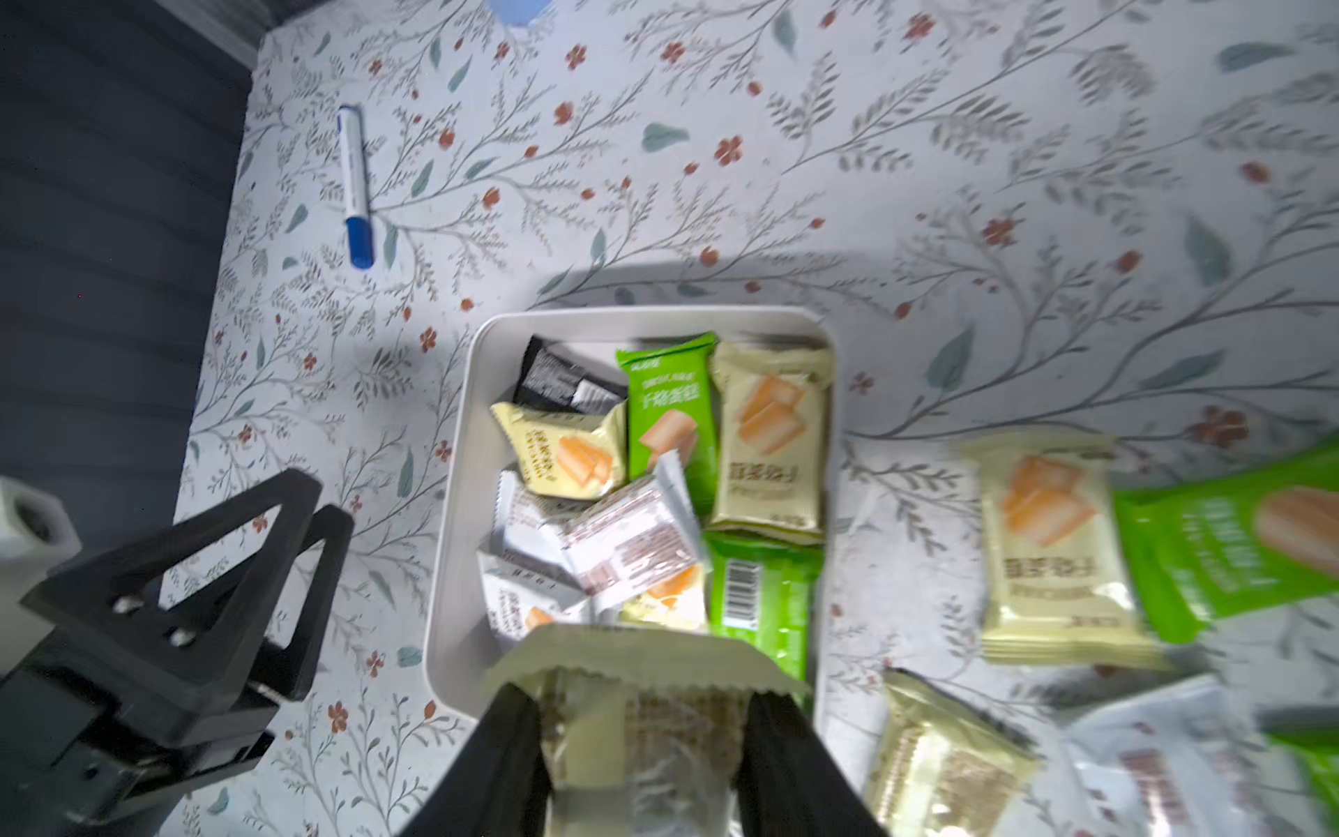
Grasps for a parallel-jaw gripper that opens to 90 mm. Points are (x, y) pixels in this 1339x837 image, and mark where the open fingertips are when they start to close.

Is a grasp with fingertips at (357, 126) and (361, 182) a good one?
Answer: No

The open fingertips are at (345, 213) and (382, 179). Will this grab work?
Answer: Yes

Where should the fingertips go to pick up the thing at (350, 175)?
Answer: [[338, 192], [385, 162]]

